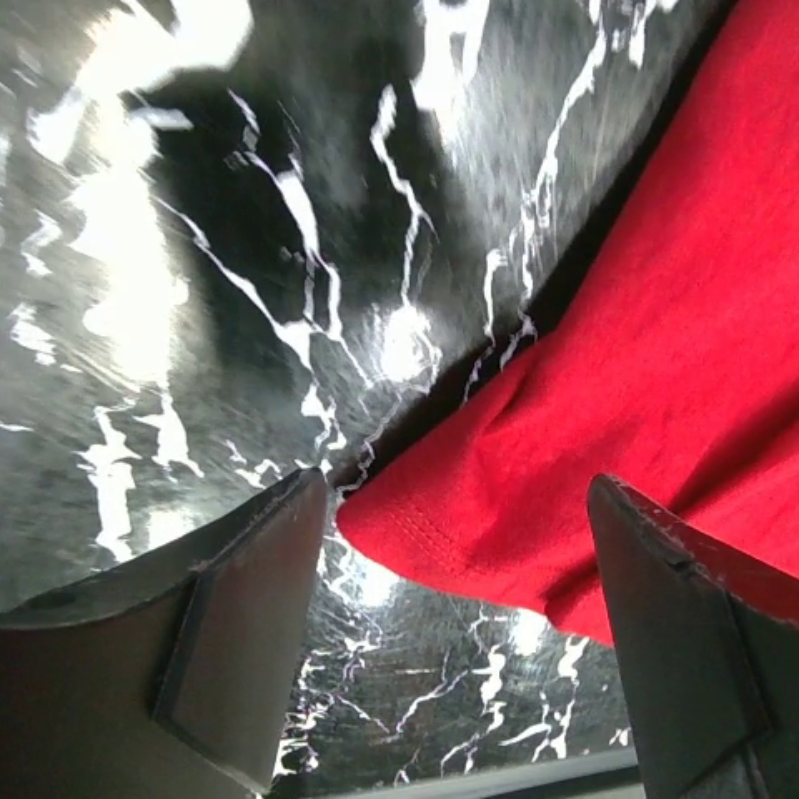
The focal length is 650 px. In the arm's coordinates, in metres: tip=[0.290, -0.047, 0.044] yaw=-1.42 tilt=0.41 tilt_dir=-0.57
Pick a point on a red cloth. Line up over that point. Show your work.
Red cloth: at (771, 350)
Where the gripper would land: (422, 407)
Error right in the picture ≈ 0.103 m
Error up in the picture ≈ 0.010 m
Picture right, in the arm's axes = (cos(yaw), sin(yaw)) = (cos(-1.42), sin(-1.42)) = (0.150, -0.989)
Picture up, in the arm's axes = (-sin(yaw), cos(yaw)) = (0.989, 0.150)
Move = error right * picture right + error up * picture up = 0.103 * (0.150, -0.989) + 0.010 * (0.989, 0.150) = (0.025, -0.100) m
Target = tip + move = (0.290, -0.047) + (0.025, -0.100) = (0.315, -0.147) m
Length of the move = sqrt(0.025^2 + (-0.100)^2) = 0.103 m
Lined up already (within 0.02 m)? 0.103 >= 0.02, so no
